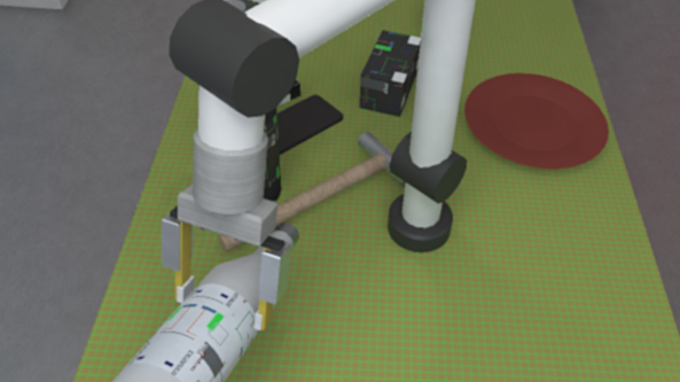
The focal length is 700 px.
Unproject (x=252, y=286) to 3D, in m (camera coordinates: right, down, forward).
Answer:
(-0.085, 0.093, 0.702)

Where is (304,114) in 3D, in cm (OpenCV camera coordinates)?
(-5.8, -12.5, 114.6)

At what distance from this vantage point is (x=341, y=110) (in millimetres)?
1167

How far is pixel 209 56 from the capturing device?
0.528 metres

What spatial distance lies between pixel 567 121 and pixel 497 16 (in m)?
0.327

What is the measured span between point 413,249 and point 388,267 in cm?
4.4

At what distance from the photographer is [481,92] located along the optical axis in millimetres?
1188

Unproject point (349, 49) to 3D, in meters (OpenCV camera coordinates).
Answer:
(0.017, -0.260, 1.284)

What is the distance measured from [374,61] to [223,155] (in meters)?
0.615

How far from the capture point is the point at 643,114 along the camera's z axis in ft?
6.968

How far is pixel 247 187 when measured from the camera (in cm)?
59.8

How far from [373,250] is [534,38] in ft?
2.030

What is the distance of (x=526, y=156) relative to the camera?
42.68 inches

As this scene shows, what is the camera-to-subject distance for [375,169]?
105.0 cm

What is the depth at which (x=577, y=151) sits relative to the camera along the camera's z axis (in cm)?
109.4

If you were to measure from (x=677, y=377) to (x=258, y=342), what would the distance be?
514mm

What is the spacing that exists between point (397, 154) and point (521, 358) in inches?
11.63

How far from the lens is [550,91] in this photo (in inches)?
47.24
